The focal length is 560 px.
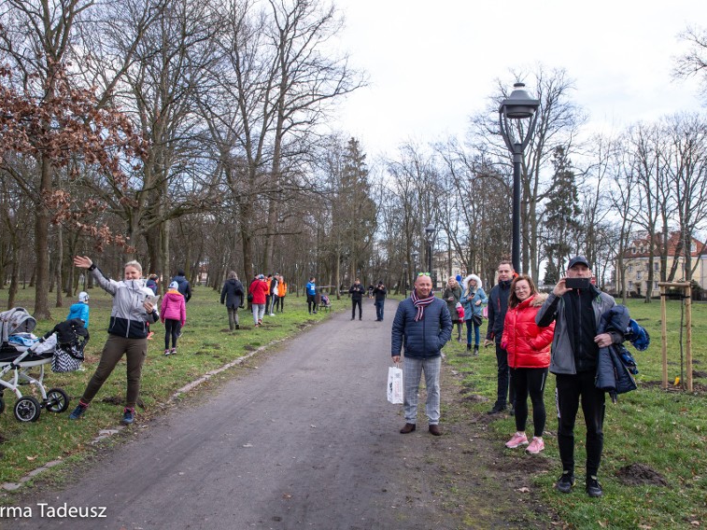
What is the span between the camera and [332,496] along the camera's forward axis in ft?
15.4

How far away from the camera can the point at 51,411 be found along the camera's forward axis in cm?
672

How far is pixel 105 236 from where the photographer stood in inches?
250

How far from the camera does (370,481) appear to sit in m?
5.10

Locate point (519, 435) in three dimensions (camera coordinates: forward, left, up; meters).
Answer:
(6.20, -1.83, -1.87)

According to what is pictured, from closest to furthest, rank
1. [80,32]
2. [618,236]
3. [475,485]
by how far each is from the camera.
[475,485]
[80,32]
[618,236]

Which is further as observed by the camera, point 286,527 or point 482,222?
point 482,222

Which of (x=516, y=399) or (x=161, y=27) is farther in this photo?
(x=161, y=27)

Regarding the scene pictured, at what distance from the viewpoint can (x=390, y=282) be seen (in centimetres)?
7711

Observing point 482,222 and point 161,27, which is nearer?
point 161,27

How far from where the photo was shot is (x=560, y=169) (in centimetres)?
3995

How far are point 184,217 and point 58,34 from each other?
9.78 m

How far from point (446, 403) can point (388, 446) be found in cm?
250

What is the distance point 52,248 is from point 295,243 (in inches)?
788

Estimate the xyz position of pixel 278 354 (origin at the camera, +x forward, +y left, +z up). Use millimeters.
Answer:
(13453, 1790, -2137)

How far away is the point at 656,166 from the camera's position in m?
45.5

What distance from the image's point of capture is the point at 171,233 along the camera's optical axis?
40444mm

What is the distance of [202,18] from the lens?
17.1 metres

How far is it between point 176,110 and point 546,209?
31.9 meters

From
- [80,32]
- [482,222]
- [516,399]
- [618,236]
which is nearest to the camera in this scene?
[516,399]

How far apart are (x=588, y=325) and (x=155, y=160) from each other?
1595 cm

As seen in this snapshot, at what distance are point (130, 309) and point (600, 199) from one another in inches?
1860

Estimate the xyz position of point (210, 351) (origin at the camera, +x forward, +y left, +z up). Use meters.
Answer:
(12.44, 3.17, -1.92)
